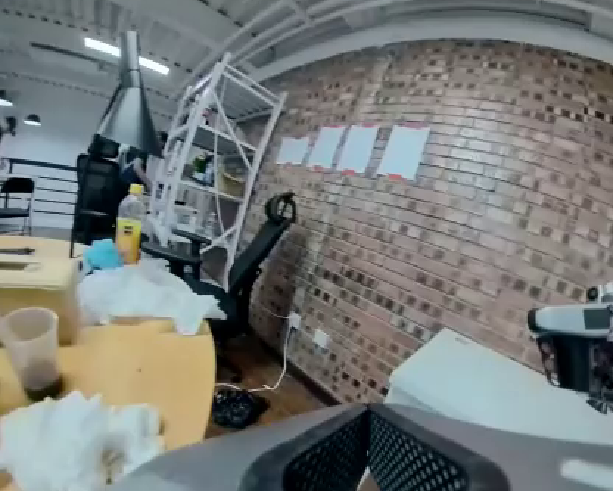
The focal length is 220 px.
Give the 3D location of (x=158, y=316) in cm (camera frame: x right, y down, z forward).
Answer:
(-26.2, 11.0, 35.8)

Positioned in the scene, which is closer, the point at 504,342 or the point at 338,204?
the point at 504,342

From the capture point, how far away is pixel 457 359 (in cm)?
48.1

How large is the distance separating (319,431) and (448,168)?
114.4 cm

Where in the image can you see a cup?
[30,350]

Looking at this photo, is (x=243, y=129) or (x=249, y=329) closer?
(x=249, y=329)

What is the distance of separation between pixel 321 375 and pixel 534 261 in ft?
4.087

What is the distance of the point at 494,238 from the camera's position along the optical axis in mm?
715

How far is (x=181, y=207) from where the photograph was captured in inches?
72.90

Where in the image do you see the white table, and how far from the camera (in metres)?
[487, 379], 0.378 metres

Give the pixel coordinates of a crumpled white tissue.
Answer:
[67, 446]

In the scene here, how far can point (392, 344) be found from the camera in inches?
36.69

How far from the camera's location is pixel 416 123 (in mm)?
1061

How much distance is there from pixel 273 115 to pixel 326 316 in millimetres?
1733

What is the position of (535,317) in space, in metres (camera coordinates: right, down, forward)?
(0.214, 0.060, 0.133)

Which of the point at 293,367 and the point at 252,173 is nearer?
the point at 293,367

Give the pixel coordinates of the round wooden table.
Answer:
(140,372)

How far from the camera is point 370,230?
3.723ft

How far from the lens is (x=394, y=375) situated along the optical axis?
359mm

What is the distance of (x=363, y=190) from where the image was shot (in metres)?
1.212

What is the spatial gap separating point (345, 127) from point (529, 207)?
114.8cm
